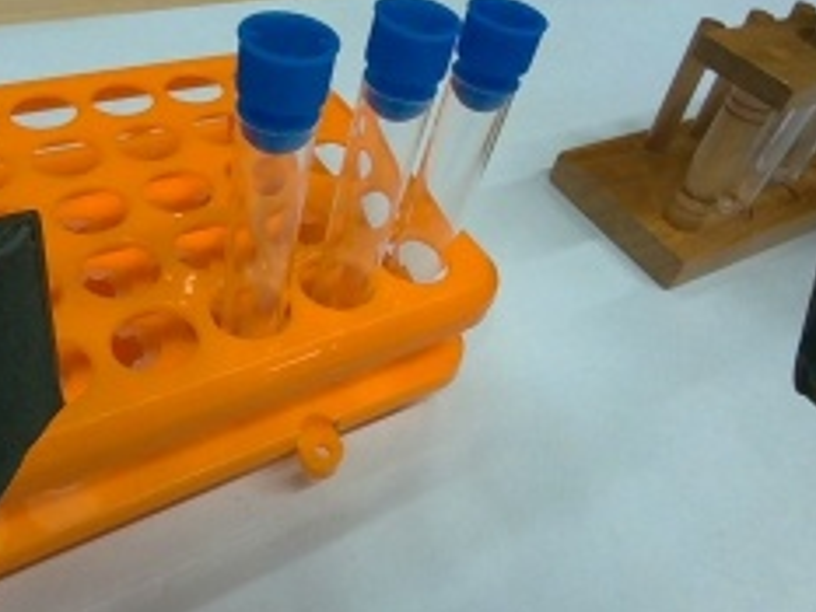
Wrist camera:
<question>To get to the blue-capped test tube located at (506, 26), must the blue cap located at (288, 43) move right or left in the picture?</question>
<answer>right</answer>
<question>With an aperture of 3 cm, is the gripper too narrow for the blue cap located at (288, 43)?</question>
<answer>no</answer>
